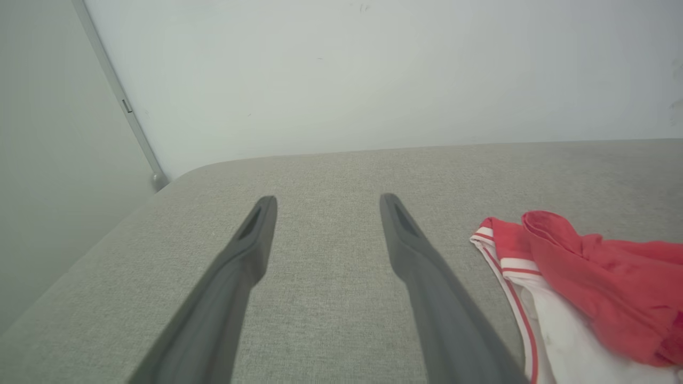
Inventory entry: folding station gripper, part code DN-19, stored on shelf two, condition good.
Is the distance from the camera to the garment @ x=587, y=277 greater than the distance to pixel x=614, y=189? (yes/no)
no
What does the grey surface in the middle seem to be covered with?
Woven fabric
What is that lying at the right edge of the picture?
It looks like a crumpled red and white garment with striped trim.
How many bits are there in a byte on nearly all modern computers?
Eight bits
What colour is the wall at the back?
White
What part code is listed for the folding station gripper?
DN-19
